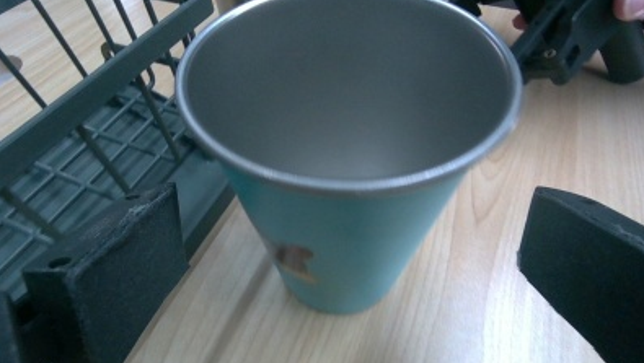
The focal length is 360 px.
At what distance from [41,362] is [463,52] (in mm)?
117

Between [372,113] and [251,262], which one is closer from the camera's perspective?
[372,113]

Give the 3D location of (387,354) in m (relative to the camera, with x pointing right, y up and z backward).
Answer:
(0.028, -0.075, -0.152)

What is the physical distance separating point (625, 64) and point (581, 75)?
0.086 feet

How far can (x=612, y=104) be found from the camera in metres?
0.244

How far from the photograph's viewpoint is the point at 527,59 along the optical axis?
0.646ft

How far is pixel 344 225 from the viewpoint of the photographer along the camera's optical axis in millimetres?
82

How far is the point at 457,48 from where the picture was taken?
0.340 feet

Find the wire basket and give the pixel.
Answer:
(79, 131)

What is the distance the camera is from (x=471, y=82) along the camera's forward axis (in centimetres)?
10.1

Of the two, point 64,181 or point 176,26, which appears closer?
point 176,26

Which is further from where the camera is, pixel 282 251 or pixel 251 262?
pixel 251 262

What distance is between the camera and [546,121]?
23.6 cm

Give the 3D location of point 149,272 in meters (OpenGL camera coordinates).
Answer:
(-0.036, -0.019, -0.073)

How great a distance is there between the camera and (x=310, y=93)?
0.132 meters

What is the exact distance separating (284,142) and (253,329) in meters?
0.087

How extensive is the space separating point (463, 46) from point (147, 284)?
10.1cm

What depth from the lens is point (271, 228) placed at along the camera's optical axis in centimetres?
9.7
